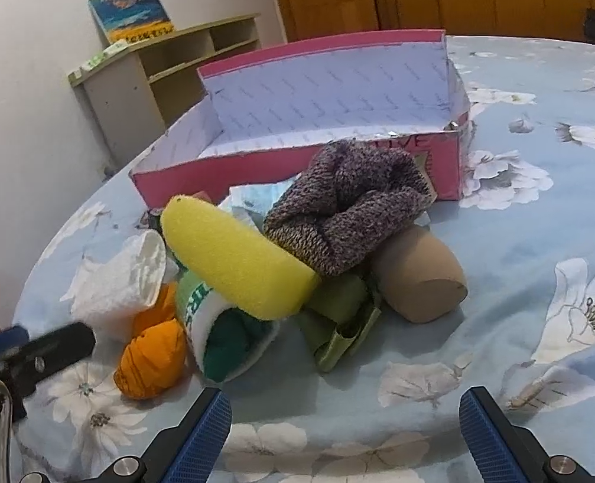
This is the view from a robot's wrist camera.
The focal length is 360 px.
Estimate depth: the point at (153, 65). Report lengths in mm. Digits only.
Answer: 1612
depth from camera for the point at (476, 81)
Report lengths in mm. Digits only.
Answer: 443
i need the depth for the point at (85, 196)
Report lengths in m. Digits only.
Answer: 1.428
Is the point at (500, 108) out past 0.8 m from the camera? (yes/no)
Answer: no
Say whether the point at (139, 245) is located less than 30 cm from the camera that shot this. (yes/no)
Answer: yes
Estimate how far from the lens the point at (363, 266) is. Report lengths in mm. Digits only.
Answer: 175
